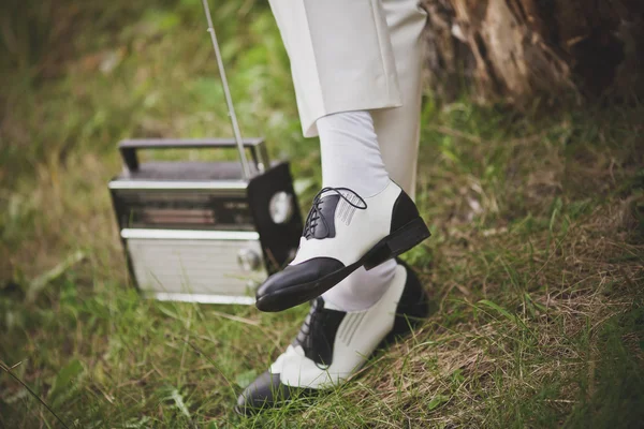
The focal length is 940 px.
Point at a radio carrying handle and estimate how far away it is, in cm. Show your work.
Position in the image: (194, 144)
Edges: (118, 147), (266, 150)
Size in pixels = √((266 - 118)² + (150 - 147)²) = 148 px
True size ≈ 25.8 cm
Distance from the camera = focal length × true size / size in pixels = 940 × 25.8 / 148 = 163.9 cm
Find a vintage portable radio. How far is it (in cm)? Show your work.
Position in the image: (203, 222)
Edges: (115, 209), (299, 235)
Size in pixels = √((299 - 115)² + (235 - 209)²) = 186 px
True size ≈ 32.8 cm
Distance from the camera = focal length × true size / size in pixels = 940 × 32.8 / 186 = 165.8 cm
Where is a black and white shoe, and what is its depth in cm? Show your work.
Position in the image: (336, 344)
Edges: (235, 409), (422, 286)
Size in pixels = √((422 - 235)² + (409 - 286)²) = 224 px
True size ≈ 31.6 cm
Distance from the camera = focal length × true size / size in pixels = 940 × 31.6 / 224 = 132.6 cm
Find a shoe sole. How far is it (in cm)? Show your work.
Position in the image: (337, 277)
Edges: (260, 309), (427, 230)
Size in pixels = √((427 - 260)² + (309 - 230)²) = 185 px
True size ≈ 24.6 cm
Distance from the camera = focal length × true size / size in pixels = 940 × 24.6 / 185 = 125.0 cm
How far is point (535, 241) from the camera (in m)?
1.459
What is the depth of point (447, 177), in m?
1.730
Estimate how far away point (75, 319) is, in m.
1.702
